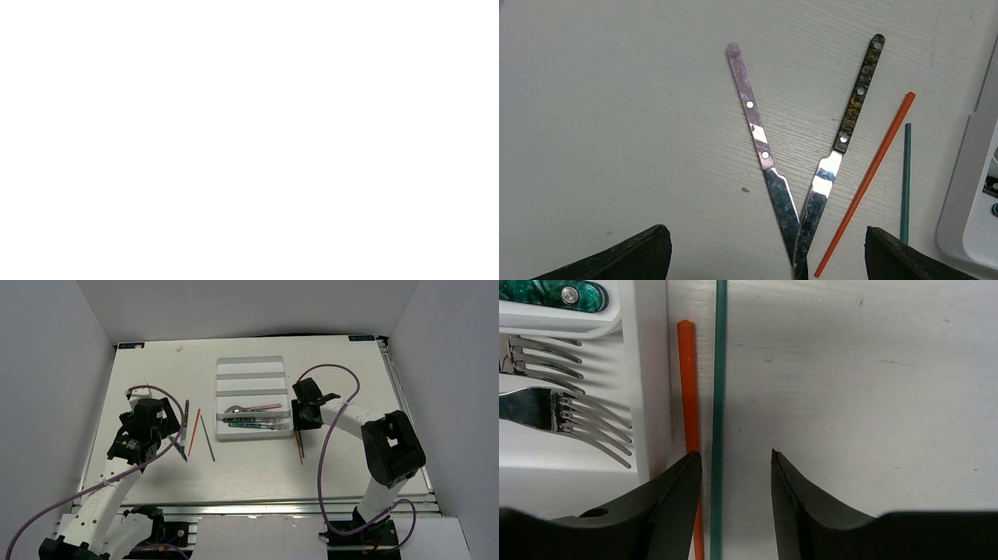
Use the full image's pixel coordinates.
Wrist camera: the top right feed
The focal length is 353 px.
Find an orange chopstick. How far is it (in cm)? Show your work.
Position in the image: (865, 186)
Opposite edges: (817, 277), (912, 92)
Span in pixels = sqrt((912 - 817)**2 + (277 - 92)**2) = 208 px
Actual span ~ 19.0 cm
Depth = focal length * actual span / span in pixels = 353 * 19.0 / 208 = 32.2 cm
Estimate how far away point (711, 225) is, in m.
0.305
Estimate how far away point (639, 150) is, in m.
0.304
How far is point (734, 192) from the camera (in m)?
0.308
